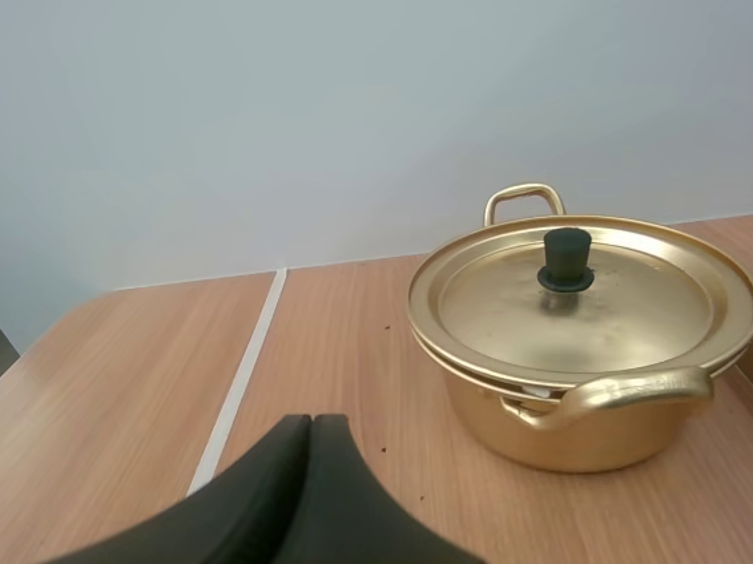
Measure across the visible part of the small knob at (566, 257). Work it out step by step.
Physical size ≈ 3.3 cm
Edges: (566, 228), (566, 293)
Apparent size = 293 - 228 = 65 px
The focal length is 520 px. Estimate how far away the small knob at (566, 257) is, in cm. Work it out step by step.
Depth = focal length × physical size / apparent size = 520 × 3.3 / 65 = 26.4 cm
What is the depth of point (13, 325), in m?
0.569
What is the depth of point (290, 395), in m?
0.350
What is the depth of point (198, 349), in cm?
41.6
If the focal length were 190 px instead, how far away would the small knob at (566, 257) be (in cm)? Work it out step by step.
Depth = focal length × physical size / apparent size = 190 × 3.3 / 65 = 9.6 cm
